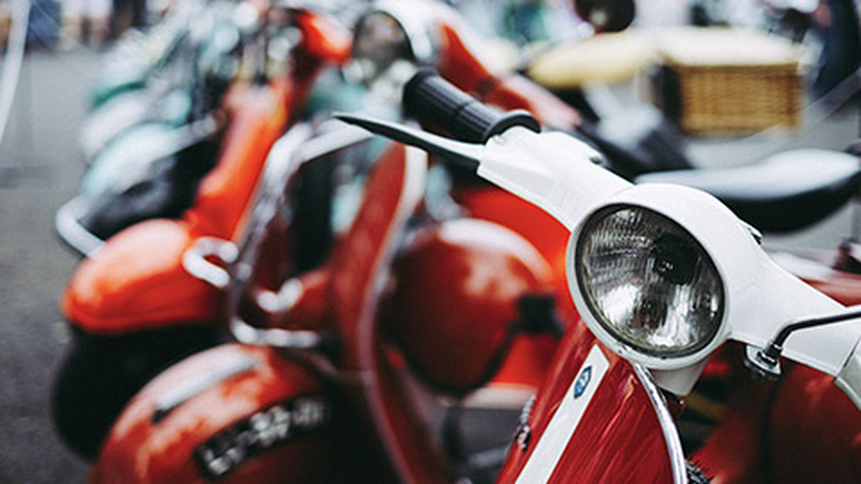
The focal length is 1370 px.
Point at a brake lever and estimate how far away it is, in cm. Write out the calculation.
Pixel: (418, 138)
Edge pixels: (334, 113), (479, 158)
Size in the image = sqrt((479 - 334)^2 + (158 - 113)^2) = 152 px
Real size ≈ 12.3 cm
Depth = focal length * real size / size in the image = 1370 * 12.3 / 152 = 110.9 cm
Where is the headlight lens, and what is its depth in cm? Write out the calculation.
Pixel: (648, 282)
Edge pixels: (591, 217), (707, 343)
Size in the image = sqrt((707 - 591)^2 + (343 - 217)^2) = 171 px
Real size ≈ 12.7 cm
Depth = focal length * real size / size in the image = 1370 * 12.7 / 171 = 101.7 cm
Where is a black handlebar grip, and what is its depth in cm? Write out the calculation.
Pixel: (458, 110)
Edge pixels: (404, 90), (537, 131)
Size in the image = sqrt((537 - 404)^2 + (131 - 90)^2) = 139 px
Real size ≈ 11.9 cm
Depth = focal length * real size / size in the image = 1370 * 11.9 / 139 = 117.3 cm
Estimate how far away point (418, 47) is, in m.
1.646
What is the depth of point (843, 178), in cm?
156.0
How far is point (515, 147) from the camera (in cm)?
111.0
